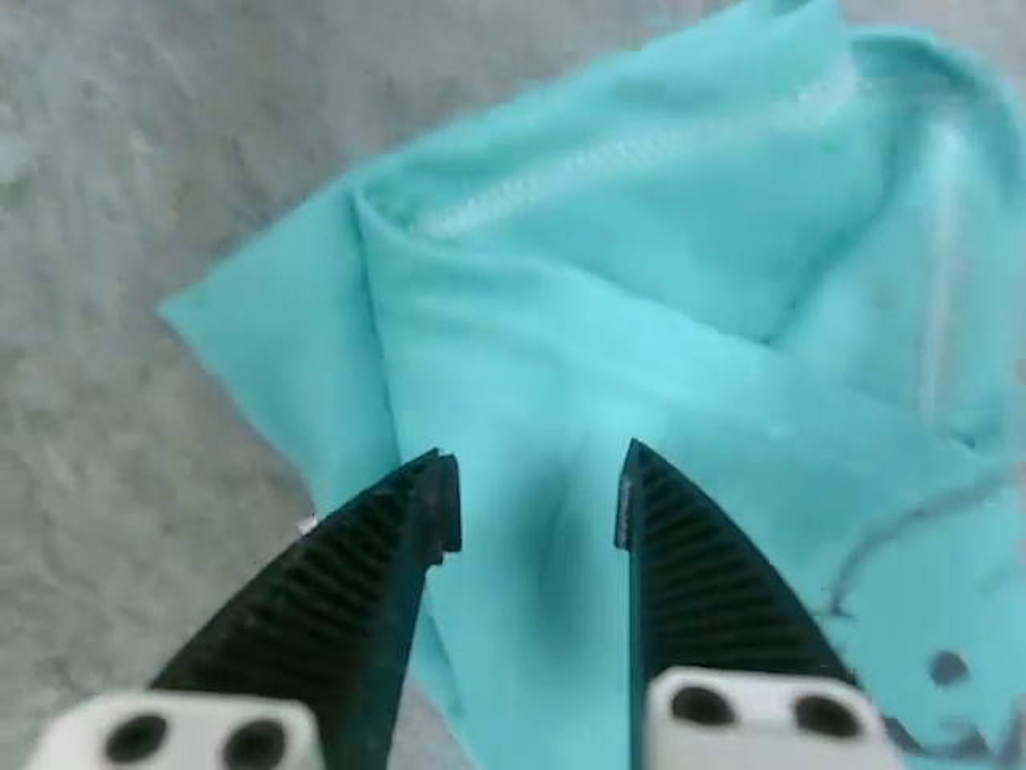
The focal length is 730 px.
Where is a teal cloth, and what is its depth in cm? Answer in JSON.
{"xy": [674, 307], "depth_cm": 13.8}
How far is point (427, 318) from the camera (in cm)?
13.7
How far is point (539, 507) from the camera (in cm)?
15.6
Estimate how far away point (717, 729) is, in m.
0.07
